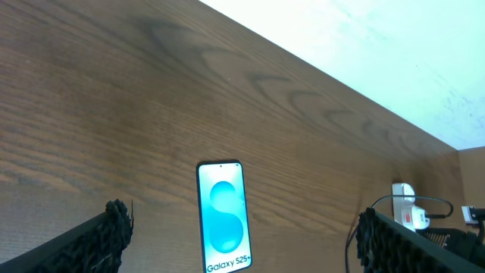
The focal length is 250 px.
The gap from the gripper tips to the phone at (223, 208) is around 28 cm.
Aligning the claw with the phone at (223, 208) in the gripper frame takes 3 cm left and 18 cm down.
